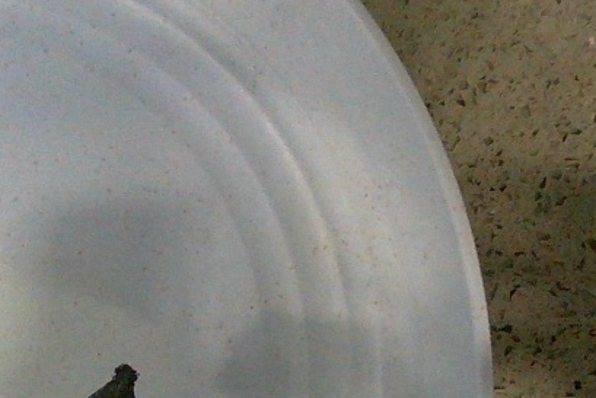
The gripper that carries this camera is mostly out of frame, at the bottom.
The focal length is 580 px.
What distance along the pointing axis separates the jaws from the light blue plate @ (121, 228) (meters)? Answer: About 0.031 meters
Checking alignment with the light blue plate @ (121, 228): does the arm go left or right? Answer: Left
